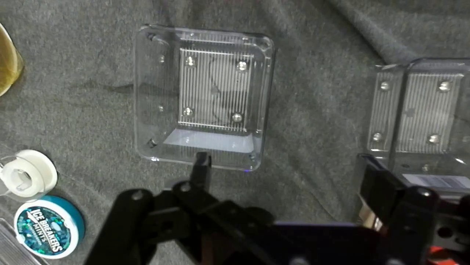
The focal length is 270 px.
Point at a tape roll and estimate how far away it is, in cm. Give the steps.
Position in the image: (29, 175)
Opposite edges: (29, 149), (29, 200)
Size in the image = 200 - 149 = 51 px
Real size ~ 5.8 cm
Distance from the camera = focal length * real size / size in the image = 270 * 5.8 / 51 = 30.7 cm
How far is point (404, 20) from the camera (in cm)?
24.3
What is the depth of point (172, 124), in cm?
29.1
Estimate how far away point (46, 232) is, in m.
0.32
